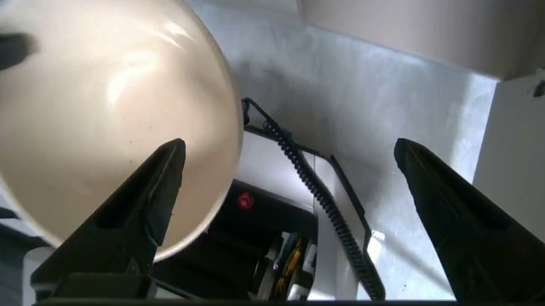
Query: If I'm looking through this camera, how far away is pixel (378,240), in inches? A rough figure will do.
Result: 30 in
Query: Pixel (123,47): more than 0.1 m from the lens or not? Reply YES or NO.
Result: YES
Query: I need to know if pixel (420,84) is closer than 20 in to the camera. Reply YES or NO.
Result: NO
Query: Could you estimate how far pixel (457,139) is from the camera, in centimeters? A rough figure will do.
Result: 66 cm
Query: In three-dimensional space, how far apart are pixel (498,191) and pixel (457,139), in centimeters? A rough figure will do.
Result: 23 cm
